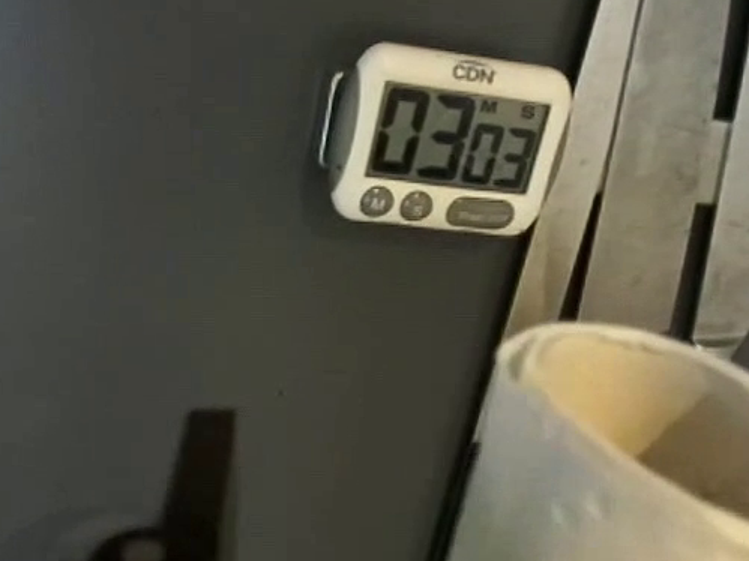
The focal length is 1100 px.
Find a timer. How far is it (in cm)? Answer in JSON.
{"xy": [451, 140], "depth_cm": 38.4}
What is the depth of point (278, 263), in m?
0.414
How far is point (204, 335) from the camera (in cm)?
42.1
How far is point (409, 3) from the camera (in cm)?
38.2
